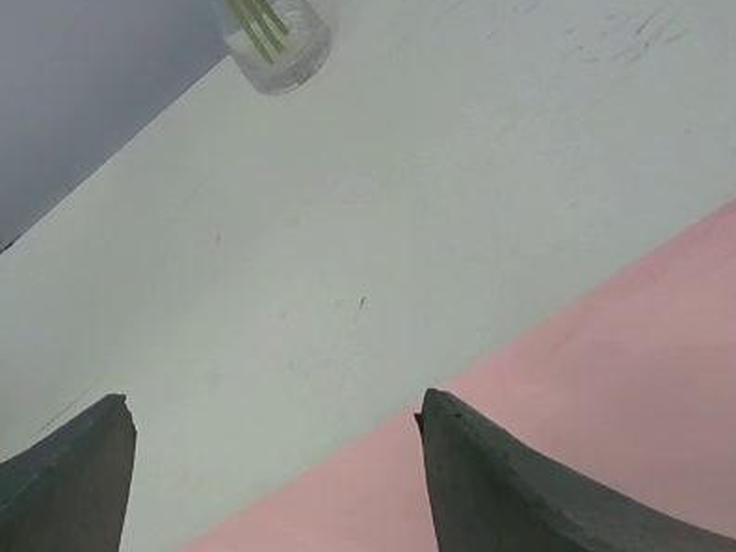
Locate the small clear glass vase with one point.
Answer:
(279, 49)

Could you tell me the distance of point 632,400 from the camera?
11.72 inches

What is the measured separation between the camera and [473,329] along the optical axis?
0.349m

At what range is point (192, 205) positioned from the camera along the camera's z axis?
0.504 m

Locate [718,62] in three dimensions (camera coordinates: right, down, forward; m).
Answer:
(0.164, -0.100, 0.369)

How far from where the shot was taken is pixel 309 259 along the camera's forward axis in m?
0.423

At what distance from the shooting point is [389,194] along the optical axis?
422 mm

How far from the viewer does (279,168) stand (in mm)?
481

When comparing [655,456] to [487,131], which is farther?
[487,131]

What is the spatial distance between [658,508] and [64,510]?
236 millimetres

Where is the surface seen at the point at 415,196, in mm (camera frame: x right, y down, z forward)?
(25, -44, 412)

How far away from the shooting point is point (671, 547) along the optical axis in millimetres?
74

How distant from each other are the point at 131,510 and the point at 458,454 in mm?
316

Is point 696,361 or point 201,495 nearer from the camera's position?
point 696,361

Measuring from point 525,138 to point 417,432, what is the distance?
0.169m

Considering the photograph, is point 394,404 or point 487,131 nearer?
point 394,404

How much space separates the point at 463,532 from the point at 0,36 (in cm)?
59.2

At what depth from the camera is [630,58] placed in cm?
39.4
